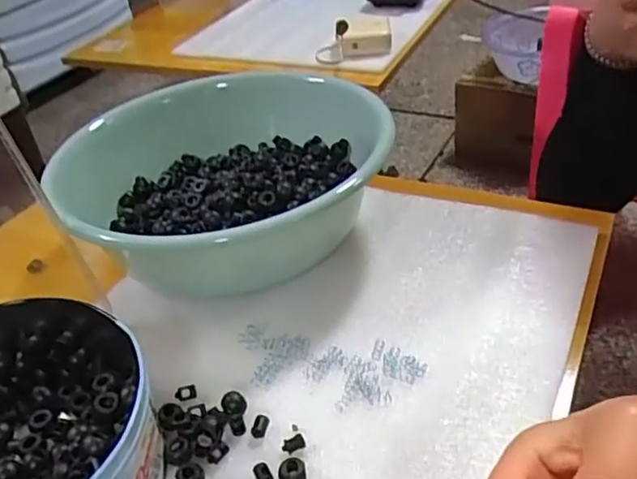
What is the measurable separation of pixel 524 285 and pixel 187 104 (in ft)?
1.177

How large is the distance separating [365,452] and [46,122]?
5.224 ft

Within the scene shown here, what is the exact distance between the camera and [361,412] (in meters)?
0.404

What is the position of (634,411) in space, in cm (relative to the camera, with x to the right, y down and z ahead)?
(11.8, 6.4, 23.4)

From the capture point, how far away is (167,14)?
1.163 m

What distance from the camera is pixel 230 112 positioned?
24.60 inches

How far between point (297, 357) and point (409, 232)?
16.4 centimetres

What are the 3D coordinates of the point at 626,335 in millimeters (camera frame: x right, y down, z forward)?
(500, 156, 1019)

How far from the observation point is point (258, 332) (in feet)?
1.536

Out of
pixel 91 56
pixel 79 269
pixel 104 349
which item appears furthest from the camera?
pixel 91 56

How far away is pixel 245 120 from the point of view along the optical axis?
63.1 centimetres

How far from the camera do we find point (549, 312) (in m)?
0.460

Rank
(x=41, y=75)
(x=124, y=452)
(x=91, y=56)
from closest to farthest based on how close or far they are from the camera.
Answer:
(x=124, y=452), (x=91, y=56), (x=41, y=75)

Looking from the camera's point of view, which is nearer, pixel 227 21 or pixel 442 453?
pixel 442 453

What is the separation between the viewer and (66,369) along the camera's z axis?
0.431 m

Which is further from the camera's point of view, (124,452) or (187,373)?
(187,373)

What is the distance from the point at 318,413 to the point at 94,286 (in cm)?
27.8

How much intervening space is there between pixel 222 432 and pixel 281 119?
13.08 inches

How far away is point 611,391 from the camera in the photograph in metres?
0.939

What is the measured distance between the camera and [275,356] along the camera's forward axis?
44.9cm

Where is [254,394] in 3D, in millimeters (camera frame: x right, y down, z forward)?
(-43, 105, 425)

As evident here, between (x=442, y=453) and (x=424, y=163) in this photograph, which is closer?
(x=442, y=453)

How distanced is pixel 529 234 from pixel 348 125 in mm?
189
